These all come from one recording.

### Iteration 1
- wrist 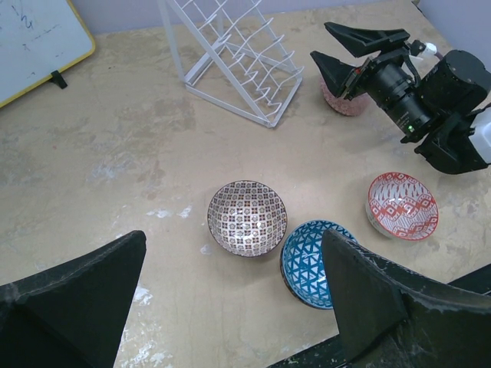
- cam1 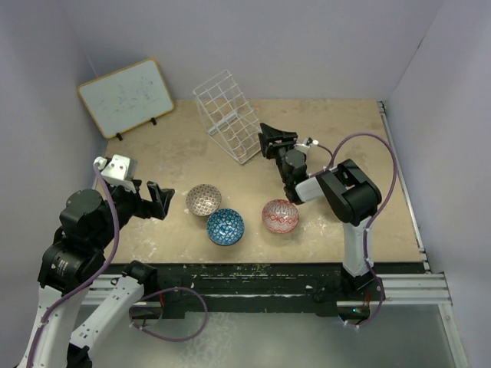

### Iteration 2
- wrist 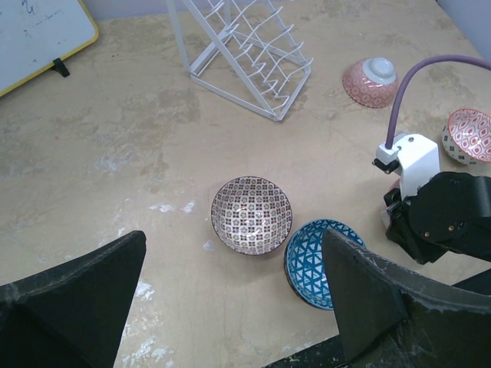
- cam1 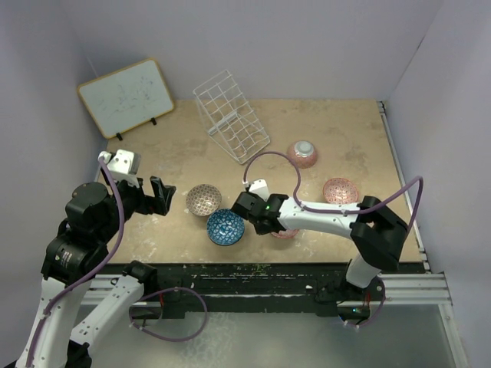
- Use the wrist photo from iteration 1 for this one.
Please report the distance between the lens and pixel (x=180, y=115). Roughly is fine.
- 57 centimetres
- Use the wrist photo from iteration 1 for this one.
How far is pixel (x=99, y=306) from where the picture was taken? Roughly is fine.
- 10 centimetres
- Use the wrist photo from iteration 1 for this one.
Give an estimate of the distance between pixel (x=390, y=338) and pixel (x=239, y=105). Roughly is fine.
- 56 centimetres
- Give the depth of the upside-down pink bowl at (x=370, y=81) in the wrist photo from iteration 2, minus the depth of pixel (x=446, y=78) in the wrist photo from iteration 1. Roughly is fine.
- 23 centimetres
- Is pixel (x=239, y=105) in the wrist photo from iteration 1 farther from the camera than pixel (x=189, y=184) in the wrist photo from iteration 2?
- yep
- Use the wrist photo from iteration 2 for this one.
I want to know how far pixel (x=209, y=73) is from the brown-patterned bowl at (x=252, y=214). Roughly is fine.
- 31 centimetres
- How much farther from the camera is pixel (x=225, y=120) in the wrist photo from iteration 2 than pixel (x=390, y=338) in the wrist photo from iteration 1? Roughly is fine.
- 47 centimetres
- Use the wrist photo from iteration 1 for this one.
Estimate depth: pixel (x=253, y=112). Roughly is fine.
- 59 centimetres
